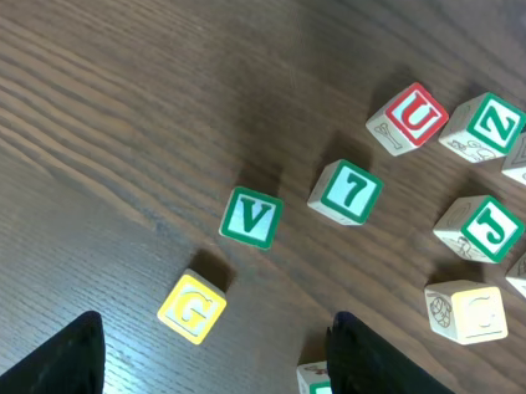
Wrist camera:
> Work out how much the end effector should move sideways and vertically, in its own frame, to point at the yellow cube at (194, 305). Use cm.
To line the gripper up with the yellow cube at (194, 305) in its own frame, it should move 1.0 centimetres to the left and 8.6 centimetres down.
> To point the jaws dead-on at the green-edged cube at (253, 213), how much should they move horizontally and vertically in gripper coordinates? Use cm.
You'd move 2.4 centimetres to the right and 4.1 centimetres down.
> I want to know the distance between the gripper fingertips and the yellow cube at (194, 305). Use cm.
About 13.8 centimetres straight-line.
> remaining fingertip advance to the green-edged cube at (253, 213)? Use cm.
Approximately 13.5 centimetres.
